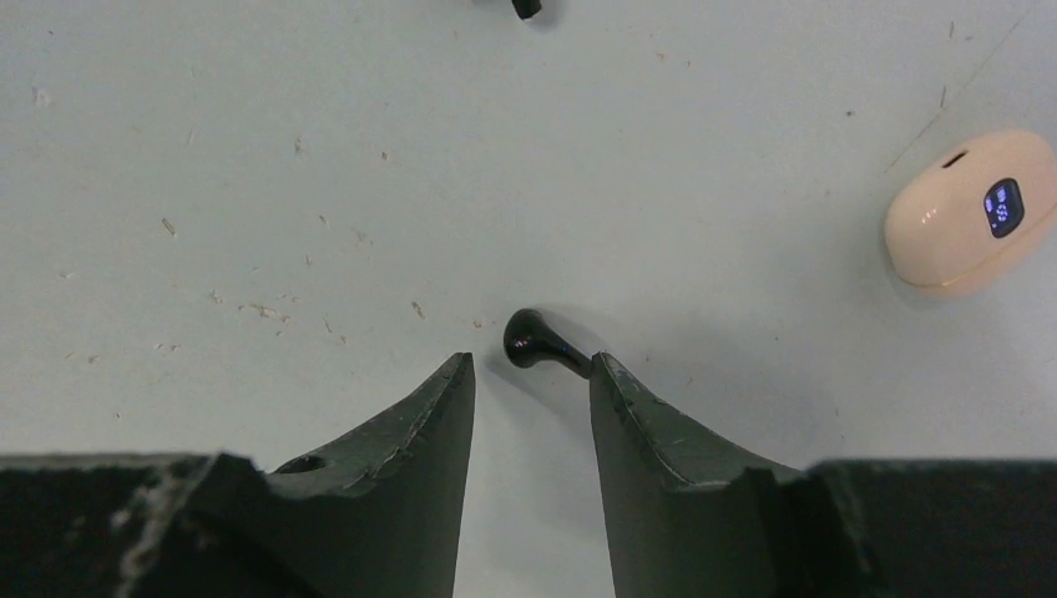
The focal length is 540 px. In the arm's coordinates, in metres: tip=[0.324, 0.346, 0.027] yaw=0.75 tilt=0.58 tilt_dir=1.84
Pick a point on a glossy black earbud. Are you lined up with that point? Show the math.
Glossy black earbud: at (534, 345)
Where the gripper would land: (523, 350)
Offset right in the picture ~ 0.004 m
Offset up in the picture ~ 0.001 m
Picture right, in the arm's axes = (cos(yaw), sin(yaw)) = (cos(0.75), sin(0.75)) = (0.732, 0.682)
Picture up, in the arm's axes = (-sin(yaw), cos(yaw)) = (-0.682, 0.732)
Move = offset right * picture right + offset up * picture up = 0.004 * (0.732, 0.682) + 0.001 * (-0.682, 0.732) = (0.002, 0.003) m
New position = tip + move = (0.324, 0.346) + (0.002, 0.003) = (0.326, 0.349) m
Distance to move = sqrt(0.002**2 + 0.003**2) = 0.004 m
Lined up (within 0.02 m)? 0.004 < 0.02, so yes
